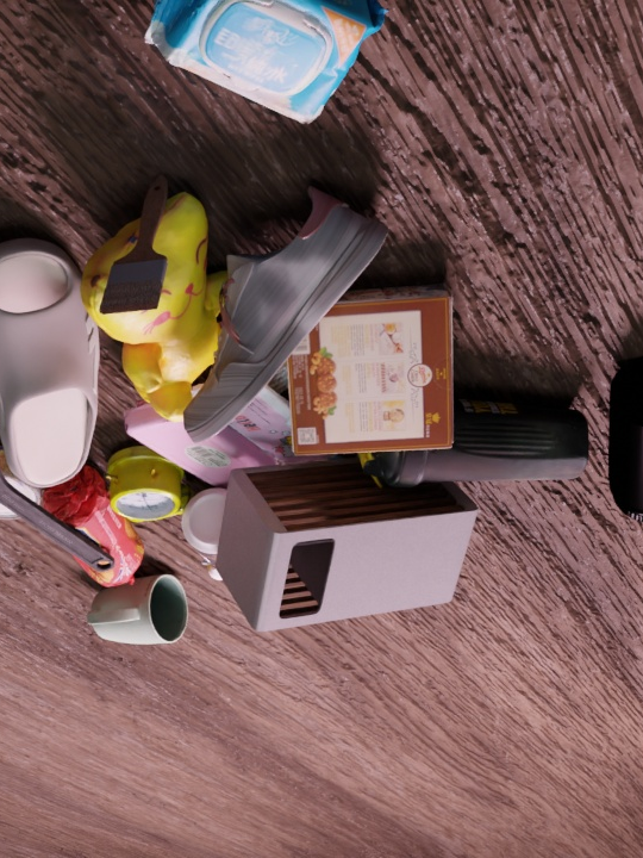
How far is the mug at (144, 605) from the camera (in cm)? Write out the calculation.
Opposite edges: (87, 613), (188, 613)
Physical size parallel to the image plane ≈ 12.5 cm
Size in the image = 188 - 87 = 101 px
Focal length ≈ 1090 px
Depth = focal length * physical size / size in the image = 1090 * 12.5 / 101 = 134.9 cm
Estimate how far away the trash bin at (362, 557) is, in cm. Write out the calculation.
Opposite edges: (217, 552), (473, 527)
Physical size parallel to the image plane ≈ 26.1 cm
Size in the image = sqrt((473 - 217)^2 + (552 - 527)^2) = 257 px
Depth = focal length * physical size / size in the image = 1090 * 26.1 / 257 = 110.7 cm
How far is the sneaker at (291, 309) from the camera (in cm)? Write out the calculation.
Opposite edges: (367, 216), (185, 430)
Physical size parallel to the image plane ≈ 23.0 cm
Size in the image = sqrt((367 - 185)^2 + (430 - 216)^2) = 281 px
Depth = focal length * physical size / size in the image = 1090 * 23.0 / 281 = 89.2 cm
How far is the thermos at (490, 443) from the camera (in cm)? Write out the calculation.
Opposite edges: (364, 464), (587, 454)
Physical size parallel to the image plane ≈ 22.1 cm
Size in the image = sqrt((587 - 364)^2 + (464 - 454)^2) = 223 px
Depth = focal length * physical size / size in the image = 1090 * 22.1 / 223 = 108.0 cm
